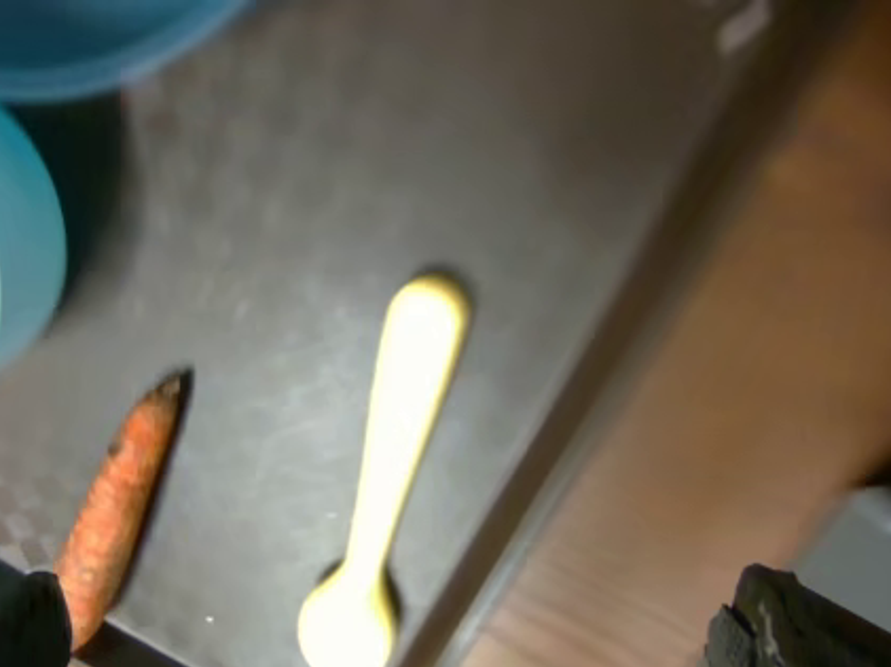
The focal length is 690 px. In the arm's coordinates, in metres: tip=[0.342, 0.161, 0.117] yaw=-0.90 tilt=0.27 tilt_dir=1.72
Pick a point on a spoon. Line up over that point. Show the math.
Spoon: pixel (390, 458)
Where the gripper would land: (481, 380)
Gap right in the picture ≈ -0.027 m
Gap up in the picture ≈ -0.028 m
Picture right, in the arm's axes = (cos(yaw), sin(yaw)) = (cos(-0.90), sin(-0.90)) = (0.622, -0.783)
Picture up, in the arm's axes = (-sin(yaw), cos(yaw)) = (0.783, 0.622)
Move = gap right · picture right + gap up · picture up = -0.027 · (0.622, -0.783) + (-0.028) · (0.783, 0.622) = (-0.039, 0.004) m
New position = tip + move = (0.342, 0.161) + (-0.039, 0.004) = (0.303, 0.165) m
Distance to move = √((-0.039)² + 0.004²) = 0.039 m
Lined up to begin with (within 0.02 m)? 0.039 ≥ 0.02, so no
